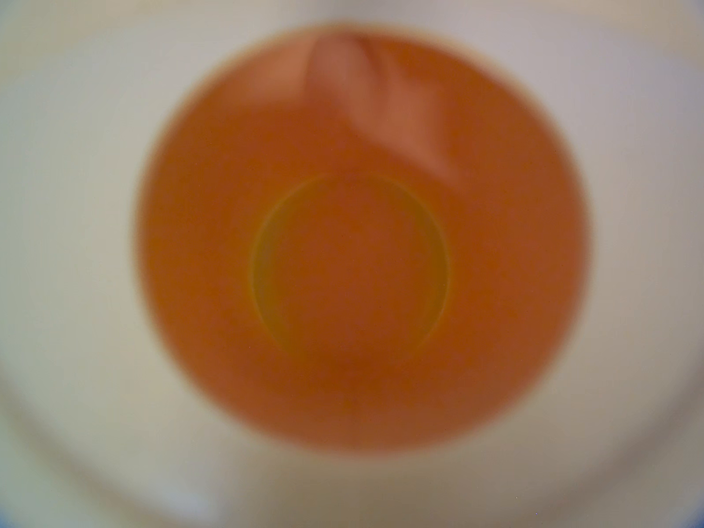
Query: Is the spot at (53, 428) nearer to the point the photo was taken from than the spot at (174, 128)? Write 1 for yes and 0 for no.
Result: 1
Query: the depth at the spot at (150, 184)?
Result: about 0.074 m
Query: Quick one: depth of the spot at (189, 504)?
Result: about 0.051 m
Query: What distance separates the spot at (53, 428) from the spot at (174, 128)?
Result: about 0.065 m
Query: So how far away from us is the spot at (3, 110) in this picture?
Result: about 0.063 m
Query: is the spot at (5, 295) closer than 0.04 m to the camera
Write 1 for yes and 0 for no.
Result: 0
Query: Find the distance between the spot at (691, 421) and the camera.
Result: about 0.055 m
